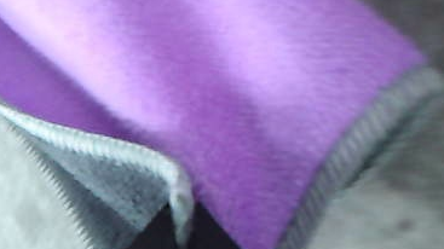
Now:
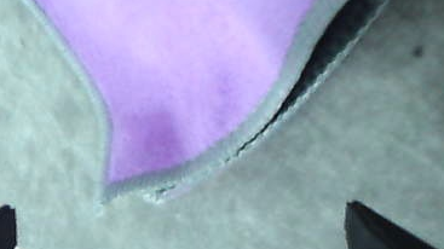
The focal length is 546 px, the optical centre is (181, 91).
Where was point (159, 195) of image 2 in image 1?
out of view
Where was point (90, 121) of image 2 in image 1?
[53, 232]
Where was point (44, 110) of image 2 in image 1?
[5, 212]
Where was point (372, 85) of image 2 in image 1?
out of view
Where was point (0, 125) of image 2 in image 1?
out of view
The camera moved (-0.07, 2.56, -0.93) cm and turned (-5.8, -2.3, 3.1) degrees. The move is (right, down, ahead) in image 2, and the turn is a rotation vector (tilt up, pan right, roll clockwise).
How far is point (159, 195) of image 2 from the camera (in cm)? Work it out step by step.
Match in image 1: out of view, so can't triangulate
Estimated depth: about 21.5 cm
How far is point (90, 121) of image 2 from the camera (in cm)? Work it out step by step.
Match in image 1: (53, 232)
Lens distortion: small
Corrected for the turn = (53, 232) rotated by (5.8, 2.3, -3.1) degrees = (84, 179)
Parallax in y = 179 - 121 = 58 px
Pixels from centre = 179 - 91 = 88 px
Depth = (focal length * move down - pixels from centre * move ahead) / parallax = (546 * 2.56 - 88 * (-0.93)) / 58 = (1397.76 - (-81.84)) / 58 = 1479.6 / 58 = 25.5 cm
